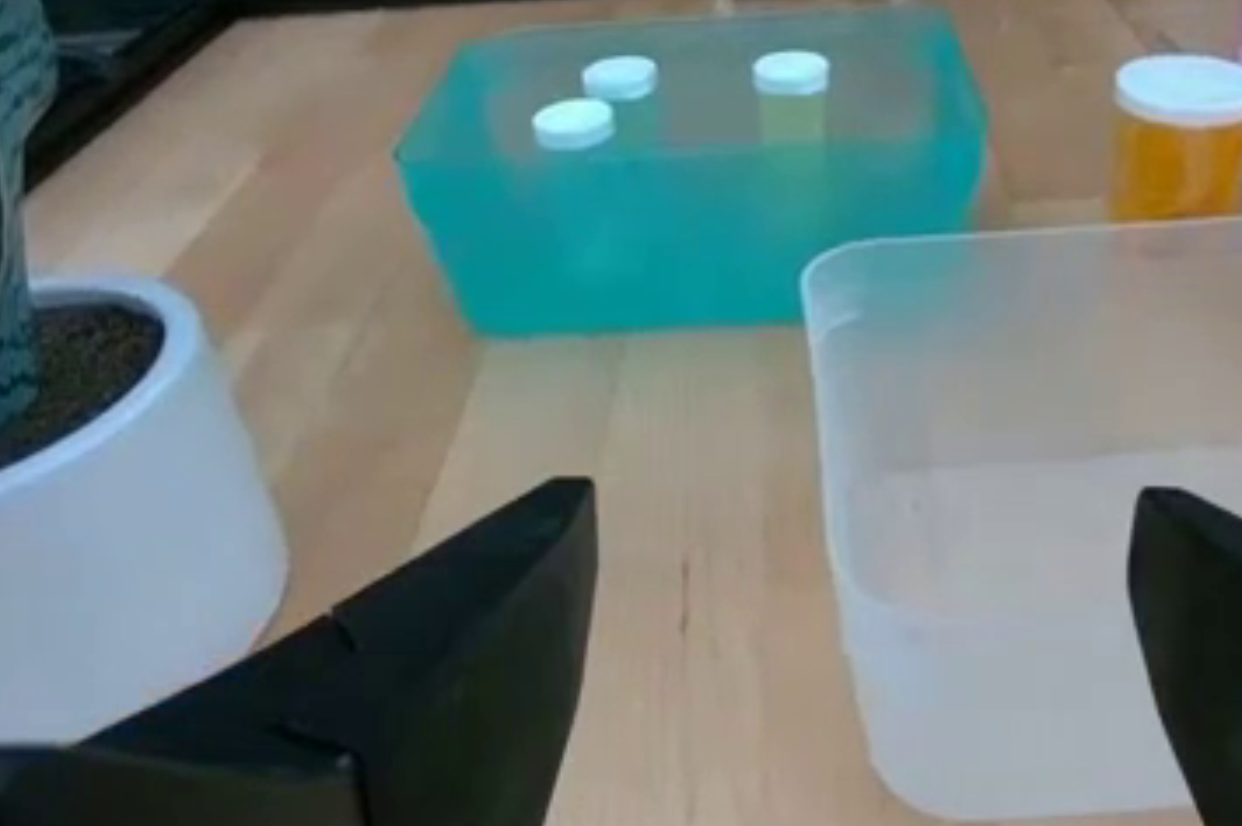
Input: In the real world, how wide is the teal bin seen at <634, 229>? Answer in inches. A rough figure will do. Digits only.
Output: 7
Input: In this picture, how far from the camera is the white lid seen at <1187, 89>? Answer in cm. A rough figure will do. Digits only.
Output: 37
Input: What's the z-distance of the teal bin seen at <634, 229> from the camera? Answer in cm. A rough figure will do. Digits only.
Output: 37
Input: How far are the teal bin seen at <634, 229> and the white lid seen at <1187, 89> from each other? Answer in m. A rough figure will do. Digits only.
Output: 0.18
